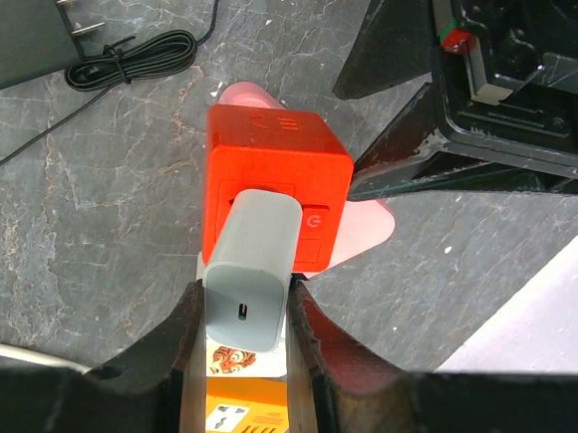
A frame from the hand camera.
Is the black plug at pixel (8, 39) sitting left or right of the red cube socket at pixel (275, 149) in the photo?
left
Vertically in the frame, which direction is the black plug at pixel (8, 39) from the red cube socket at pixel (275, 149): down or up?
up
